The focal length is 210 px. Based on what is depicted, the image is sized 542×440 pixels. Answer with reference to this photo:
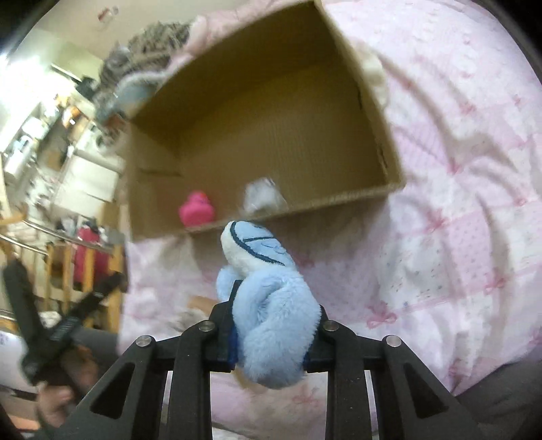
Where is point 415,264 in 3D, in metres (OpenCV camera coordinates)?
(0.116, 0.024, 0.135)

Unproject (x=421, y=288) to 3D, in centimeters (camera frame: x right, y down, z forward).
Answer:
(11.8, 4.1, 12.6)

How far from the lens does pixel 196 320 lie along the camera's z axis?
0.22 meters

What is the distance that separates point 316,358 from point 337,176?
0.574 ft

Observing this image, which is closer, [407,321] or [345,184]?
[407,321]

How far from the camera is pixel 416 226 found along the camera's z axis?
0.473 ft

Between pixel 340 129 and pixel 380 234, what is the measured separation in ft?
0.38

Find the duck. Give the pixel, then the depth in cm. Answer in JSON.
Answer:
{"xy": [196, 209], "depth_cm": 25.0}

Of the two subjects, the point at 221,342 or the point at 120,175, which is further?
the point at 120,175

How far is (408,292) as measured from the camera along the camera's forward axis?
0.13 meters

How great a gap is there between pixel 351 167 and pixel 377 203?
4.5 centimetres

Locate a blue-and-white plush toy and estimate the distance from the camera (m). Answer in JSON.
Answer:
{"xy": [271, 304], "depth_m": 0.086}

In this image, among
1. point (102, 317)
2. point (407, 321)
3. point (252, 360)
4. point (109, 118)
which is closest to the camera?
point (252, 360)

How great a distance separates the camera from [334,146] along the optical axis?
196 millimetres

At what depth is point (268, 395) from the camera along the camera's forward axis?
0.511 ft

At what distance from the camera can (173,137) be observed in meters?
0.29

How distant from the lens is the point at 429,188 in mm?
149

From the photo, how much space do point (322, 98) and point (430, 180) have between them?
14.5cm

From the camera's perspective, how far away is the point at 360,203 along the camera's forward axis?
0.18 m
